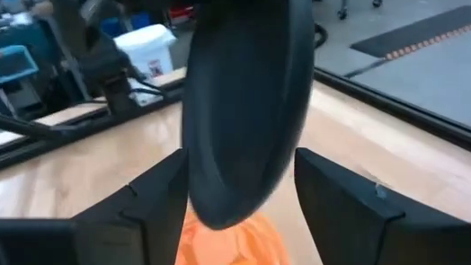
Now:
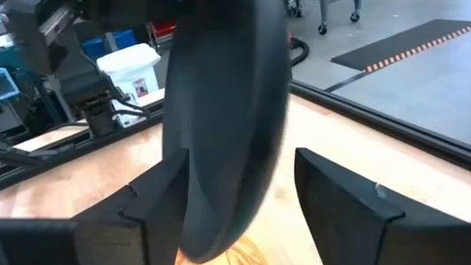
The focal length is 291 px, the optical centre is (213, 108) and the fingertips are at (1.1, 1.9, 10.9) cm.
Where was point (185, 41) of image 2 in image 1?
[208, 28]
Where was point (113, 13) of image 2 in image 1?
out of view
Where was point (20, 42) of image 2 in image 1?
[39, 21]
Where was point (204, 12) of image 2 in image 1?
out of view
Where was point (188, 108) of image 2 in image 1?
[209, 95]
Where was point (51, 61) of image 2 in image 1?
[87, 42]
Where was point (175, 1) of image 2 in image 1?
out of view
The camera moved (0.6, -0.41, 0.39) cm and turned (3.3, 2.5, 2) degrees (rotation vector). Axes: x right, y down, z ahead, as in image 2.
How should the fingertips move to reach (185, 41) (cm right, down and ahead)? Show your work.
In image 1: (208, 28)
Lens distortion: small
With the camera's turn undone = (208, 28) rotated by (-3.3, -2.5, -2) degrees = (193, 46)
Disparity in x = 193 - 185 = 8 px, too small to triangulate
Estimated depth ≈ 24.8 cm
Right of the camera = (x - centre x) × depth / focal length = (185 - 213) × 24.8 / 291 = -2.4 cm
Down from the camera = (y - centre y) × depth / focal length = (41 - 108) × 24.8 / 291 = -5.7 cm
Offset = (right, down, depth) - fingertips = (-2.4, -5.7, 24.8) - (1.1, 1.9, 10.9) = (-3.5, -7.6, 13.9) cm
Would the fingertips close on that exact spot? no
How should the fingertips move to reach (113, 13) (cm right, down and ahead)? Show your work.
In image 1: out of view, so can't triangulate
Estimated depth ≈ 23.7 cm
Right of the camera = (x - centre x) × depth / focal length = (113 - 213) × 23.7 / 291 = -8.1 cm
Down from the camera = (y - centre y) × depth / focal length = (13 - 108) × 23.7 / 291 = -7.7 cm
Offset = (right, down, depth) - fingertips = (-8.1, -7.7, 23.7) - (1.1, 1.9, 10.9) = (-9.2, -9.6, 12.8) cm
Would the fingertips close on that exact spot? no
